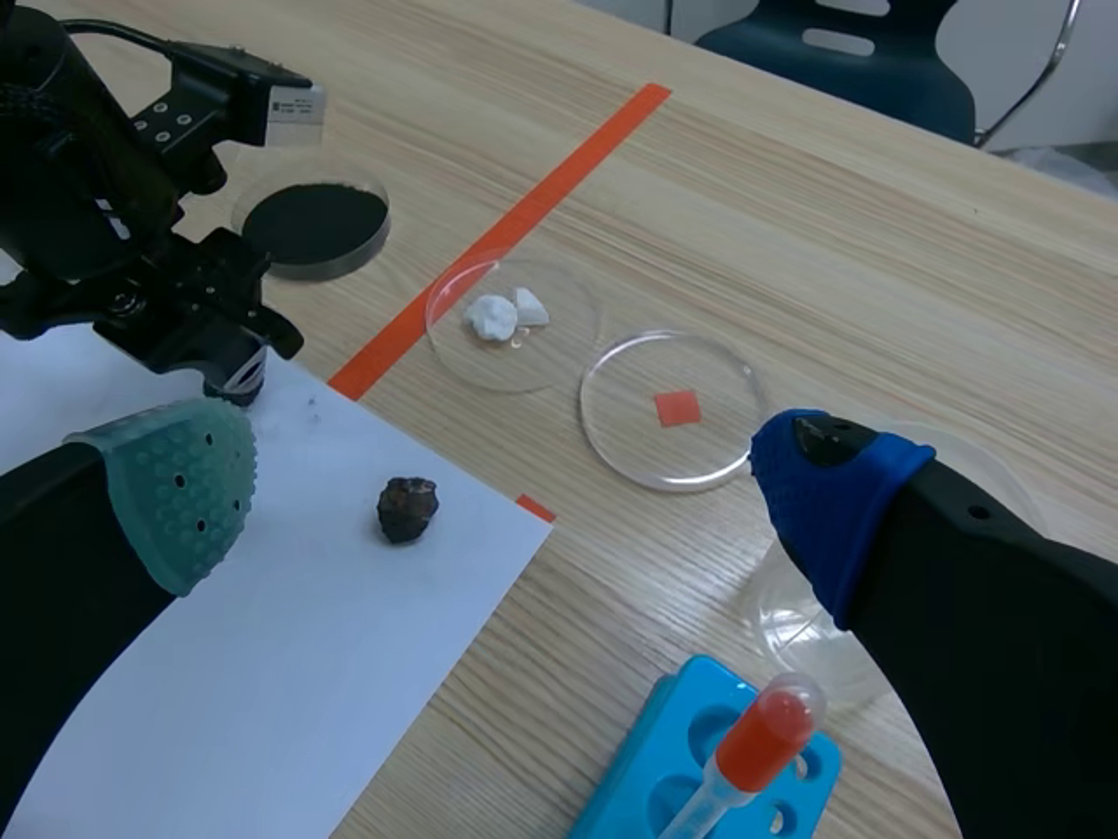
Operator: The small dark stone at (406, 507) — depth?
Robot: It's about 286 mm away.
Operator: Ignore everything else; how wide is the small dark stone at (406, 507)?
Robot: 24 mm
